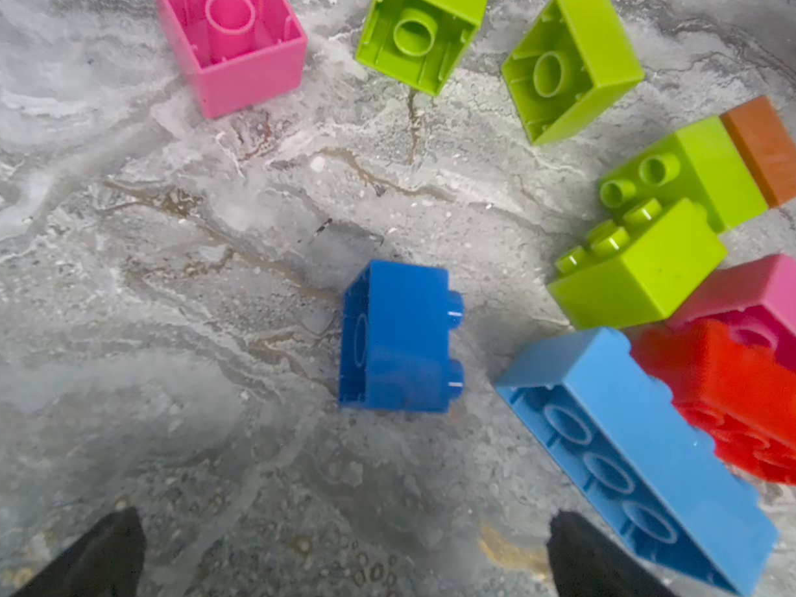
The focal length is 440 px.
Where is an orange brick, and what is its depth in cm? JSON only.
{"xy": [779, 169], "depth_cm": 13.6}
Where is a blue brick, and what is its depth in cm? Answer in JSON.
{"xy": [684, 512], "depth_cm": 10.3}
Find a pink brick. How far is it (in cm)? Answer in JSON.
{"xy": [230, 23], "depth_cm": 12.5}
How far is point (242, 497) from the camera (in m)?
0.114
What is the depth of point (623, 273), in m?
0.118
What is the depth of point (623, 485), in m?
0.115
